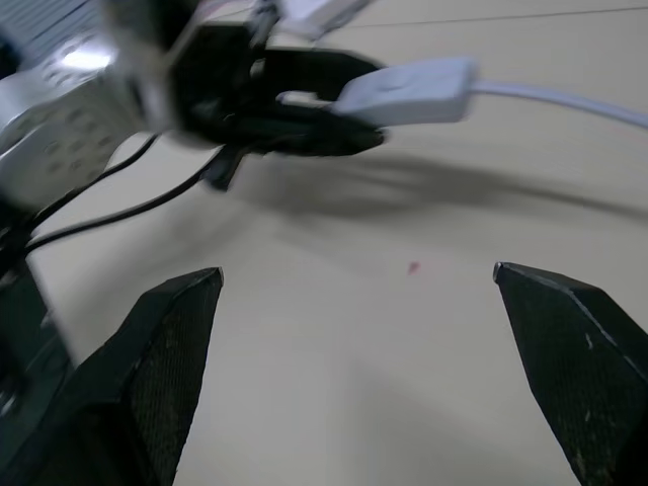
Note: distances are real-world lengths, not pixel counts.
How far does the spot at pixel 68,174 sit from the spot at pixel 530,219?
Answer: Straight line: 240 millimetres.
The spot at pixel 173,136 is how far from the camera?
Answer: Maybe 210 millimetres.
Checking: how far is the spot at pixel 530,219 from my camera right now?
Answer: It's roughly 183 millimetres from the lens.
